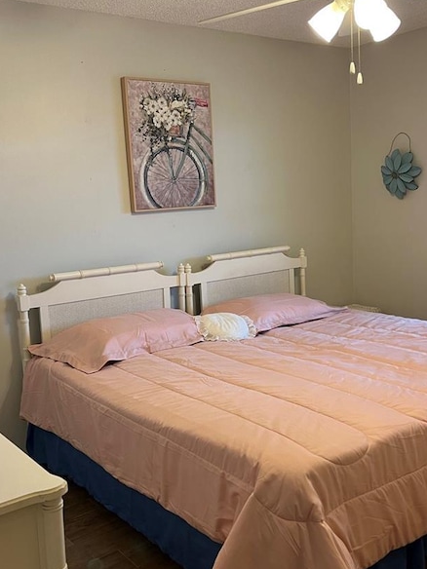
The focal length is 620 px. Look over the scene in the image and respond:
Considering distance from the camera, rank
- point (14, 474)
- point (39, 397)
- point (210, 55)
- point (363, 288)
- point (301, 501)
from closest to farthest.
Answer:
point (14, 474)
point (301, 501)
point (39, 397)
point (210, 55)
point (363, 288)

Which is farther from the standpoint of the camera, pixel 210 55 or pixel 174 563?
pixel 210 55

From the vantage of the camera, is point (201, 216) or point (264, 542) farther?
point (201, 216)

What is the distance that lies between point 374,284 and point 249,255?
46.5 inches

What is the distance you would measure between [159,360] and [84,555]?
3.13ft

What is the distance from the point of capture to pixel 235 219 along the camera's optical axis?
4195 mm

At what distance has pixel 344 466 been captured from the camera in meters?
1.93

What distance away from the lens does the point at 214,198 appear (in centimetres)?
405

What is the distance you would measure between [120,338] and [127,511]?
35.1 inches

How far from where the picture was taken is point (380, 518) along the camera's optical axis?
1.97 meters

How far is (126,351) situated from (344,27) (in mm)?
2003

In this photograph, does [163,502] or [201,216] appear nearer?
[163,502]

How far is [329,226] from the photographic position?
4.73 metres

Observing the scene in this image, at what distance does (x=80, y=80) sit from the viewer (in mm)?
3470

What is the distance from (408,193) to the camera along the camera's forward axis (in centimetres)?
440

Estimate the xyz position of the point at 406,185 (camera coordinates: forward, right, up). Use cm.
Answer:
(437, 136, 70)

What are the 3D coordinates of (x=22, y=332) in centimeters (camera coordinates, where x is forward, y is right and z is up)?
(332, -101, -26)

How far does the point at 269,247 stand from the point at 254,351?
1.26 m

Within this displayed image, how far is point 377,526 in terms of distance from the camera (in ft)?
6.44

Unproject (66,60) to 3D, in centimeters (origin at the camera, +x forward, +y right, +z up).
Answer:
(341, -80, 122)

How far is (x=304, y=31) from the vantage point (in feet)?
13.4

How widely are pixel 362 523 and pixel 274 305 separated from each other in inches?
79.0

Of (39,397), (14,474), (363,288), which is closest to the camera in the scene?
(14,474)
